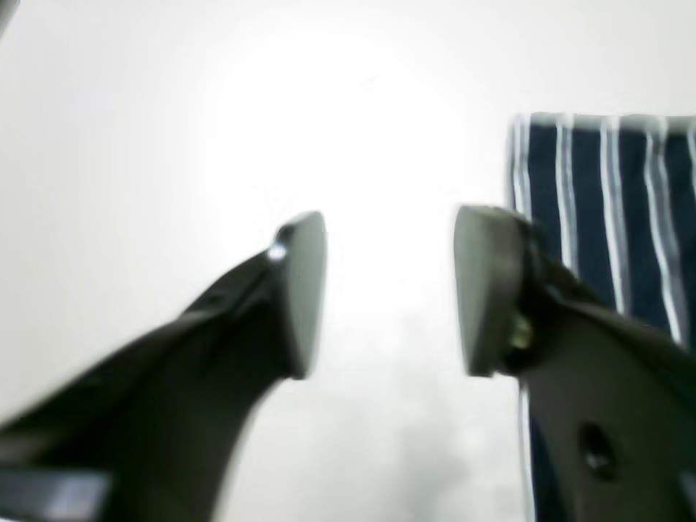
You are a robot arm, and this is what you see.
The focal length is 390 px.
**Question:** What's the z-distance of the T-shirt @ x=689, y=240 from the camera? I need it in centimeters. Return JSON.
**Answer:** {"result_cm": 19.0}

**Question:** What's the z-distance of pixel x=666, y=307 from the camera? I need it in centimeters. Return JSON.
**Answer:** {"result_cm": 18.5}

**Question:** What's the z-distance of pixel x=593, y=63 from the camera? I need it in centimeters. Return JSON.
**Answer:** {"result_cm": 24.2}

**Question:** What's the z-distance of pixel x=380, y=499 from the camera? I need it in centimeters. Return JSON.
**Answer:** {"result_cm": 20.7}

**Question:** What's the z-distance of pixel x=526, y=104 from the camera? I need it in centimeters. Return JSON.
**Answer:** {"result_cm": 24.8}

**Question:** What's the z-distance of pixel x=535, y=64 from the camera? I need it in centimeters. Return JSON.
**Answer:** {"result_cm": 25.4}

